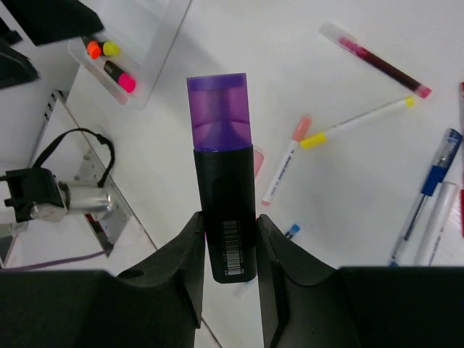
Operator: Not the length, the width: how wide is the translucent purple cap @ (218,98) (cm)?
Robot: Approximately 2.6 cm.
Operator: Estimate how far from the lens the translucent purple cap @ (218,98) is. Give it in cm.
Robot: Approximately 11.8 cm.
